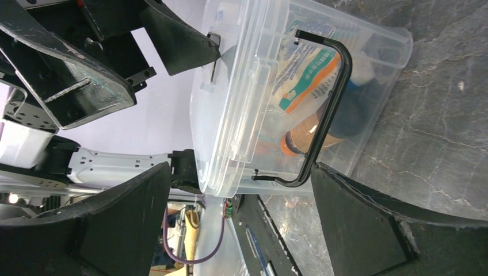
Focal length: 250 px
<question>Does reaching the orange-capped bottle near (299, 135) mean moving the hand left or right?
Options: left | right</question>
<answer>right</answer>
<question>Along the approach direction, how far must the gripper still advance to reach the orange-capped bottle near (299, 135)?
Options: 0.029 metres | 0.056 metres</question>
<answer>0.056 metres</answer>
